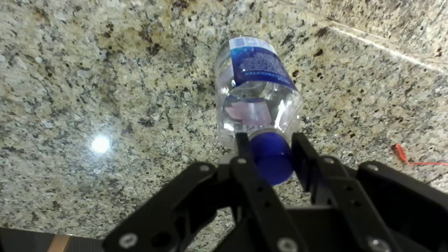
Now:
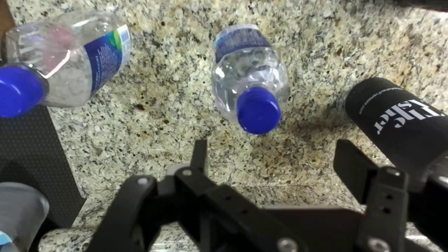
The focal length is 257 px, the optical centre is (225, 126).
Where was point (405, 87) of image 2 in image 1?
out of view
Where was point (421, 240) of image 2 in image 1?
[408, 59]
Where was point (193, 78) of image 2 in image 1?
out of view
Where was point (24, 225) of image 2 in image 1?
out of view
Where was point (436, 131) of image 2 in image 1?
out of view
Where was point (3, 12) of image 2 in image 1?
out of view
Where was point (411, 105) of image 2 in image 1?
out of view
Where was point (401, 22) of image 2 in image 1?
out of view
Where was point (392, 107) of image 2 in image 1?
out of view
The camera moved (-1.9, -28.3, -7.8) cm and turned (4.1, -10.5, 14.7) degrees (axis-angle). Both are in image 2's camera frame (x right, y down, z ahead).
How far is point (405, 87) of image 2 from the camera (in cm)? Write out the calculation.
Match in image 1: out of view, so can't triangulate
Estimated depth ≈ 36.5 cm
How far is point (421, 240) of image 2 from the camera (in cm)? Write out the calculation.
Match in image 1: (408, 59)
Lens distortion: small
With the camera's turn undone = (408, 59) rotated by (-4.1, 10.5, -14.7) degrees = (458, 13)
Parallax in y = 13 − 240 = -227 px
Pixels from centre = 13 − 126 = -113 px
Depth = (focal length × move down − pixels from centre × move ahead) ÷ parallax = (257 × (-28.3) − (-113) × (-7.8)) ÷ (-227) = (-7273.1 − 881.4) ÷ (-227) = -8154.5 ÷ (-227) = 35.9 cm
